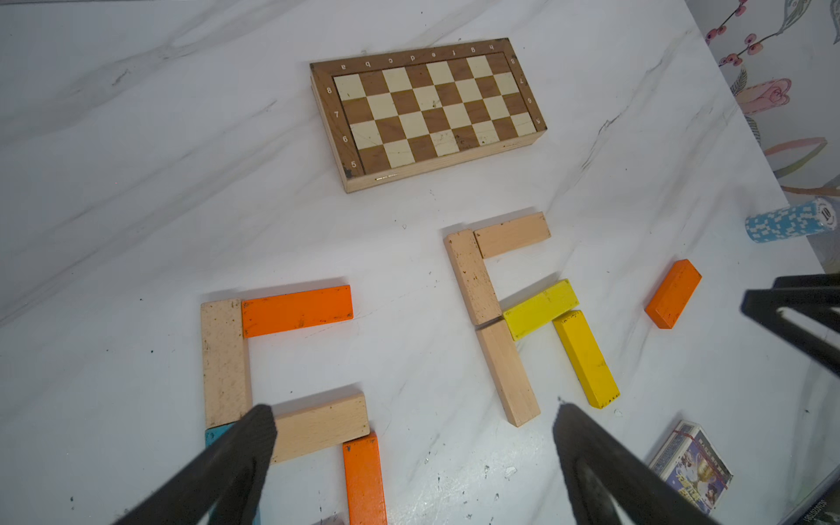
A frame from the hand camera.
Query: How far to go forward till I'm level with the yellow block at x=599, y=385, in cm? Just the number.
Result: 15.3
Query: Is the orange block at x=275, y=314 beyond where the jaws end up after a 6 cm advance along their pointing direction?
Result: Yes.
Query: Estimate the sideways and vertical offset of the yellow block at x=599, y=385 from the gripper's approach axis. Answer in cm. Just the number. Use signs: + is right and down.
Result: +19.0, +16.2
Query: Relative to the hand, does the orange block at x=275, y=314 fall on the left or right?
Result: left
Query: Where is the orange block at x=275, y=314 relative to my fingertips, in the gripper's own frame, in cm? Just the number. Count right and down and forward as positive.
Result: -11.9, +6.6, +14.0
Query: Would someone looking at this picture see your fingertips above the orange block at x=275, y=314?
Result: No.
